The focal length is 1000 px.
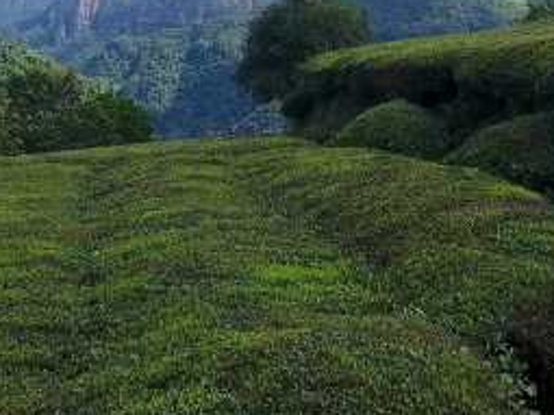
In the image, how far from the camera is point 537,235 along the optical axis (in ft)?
69.3

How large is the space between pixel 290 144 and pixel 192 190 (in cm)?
1338

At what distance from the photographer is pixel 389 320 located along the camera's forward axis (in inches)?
647

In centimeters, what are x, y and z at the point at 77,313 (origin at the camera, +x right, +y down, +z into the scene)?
(-386, 206, 1905)

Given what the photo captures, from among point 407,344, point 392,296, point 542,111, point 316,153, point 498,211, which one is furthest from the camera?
point 316,153

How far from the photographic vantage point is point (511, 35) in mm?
43535

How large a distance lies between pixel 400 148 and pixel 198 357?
23.9 meters

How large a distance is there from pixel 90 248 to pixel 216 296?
7079mm

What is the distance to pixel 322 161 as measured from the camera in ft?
116

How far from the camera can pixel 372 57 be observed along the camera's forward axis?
49.4 metres

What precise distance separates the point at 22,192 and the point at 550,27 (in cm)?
2509

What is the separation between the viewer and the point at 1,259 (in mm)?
23628

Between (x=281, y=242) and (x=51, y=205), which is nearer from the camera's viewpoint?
(x=281, y=242)

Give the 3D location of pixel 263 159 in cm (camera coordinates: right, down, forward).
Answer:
(-55, -190, 3959)

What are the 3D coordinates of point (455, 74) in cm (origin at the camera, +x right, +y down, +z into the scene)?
(663, -503, 3853)

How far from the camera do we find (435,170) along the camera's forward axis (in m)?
29.6

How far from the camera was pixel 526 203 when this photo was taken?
2421 cm

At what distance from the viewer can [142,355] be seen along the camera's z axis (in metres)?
16.1

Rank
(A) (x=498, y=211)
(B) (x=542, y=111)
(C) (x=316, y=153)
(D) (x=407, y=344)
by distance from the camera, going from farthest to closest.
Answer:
(C) (x=316, y=153)
(B) (x=542, y=111)
(A) (x=498, y=211)
(D) (x=407, y=344)

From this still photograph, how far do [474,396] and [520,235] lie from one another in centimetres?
795

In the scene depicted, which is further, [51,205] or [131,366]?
[51,205]

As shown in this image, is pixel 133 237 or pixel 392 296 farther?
pixel 133 237

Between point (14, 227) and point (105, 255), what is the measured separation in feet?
18.7
